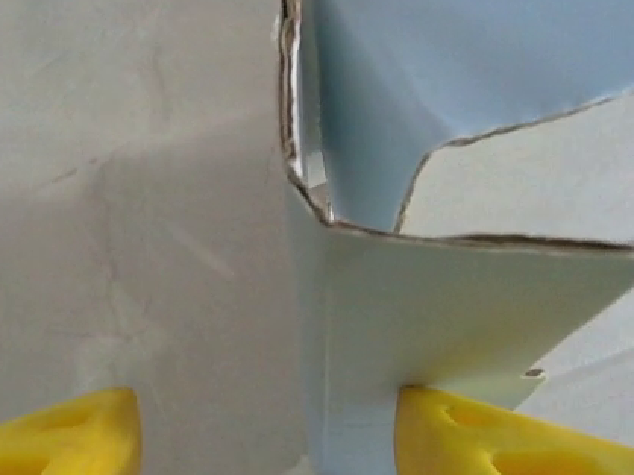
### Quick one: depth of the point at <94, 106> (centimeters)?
It's 22.1 centimeters away.

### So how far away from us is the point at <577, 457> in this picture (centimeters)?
Depth: 7.4 centimeters.

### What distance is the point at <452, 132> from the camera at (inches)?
Close to 2.5 inches.

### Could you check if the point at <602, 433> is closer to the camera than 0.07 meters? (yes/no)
No

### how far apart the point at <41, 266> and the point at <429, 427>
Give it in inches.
Close to 6.0 inches.

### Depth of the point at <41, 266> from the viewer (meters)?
Roughly 0.189 meters from the viewpoint.

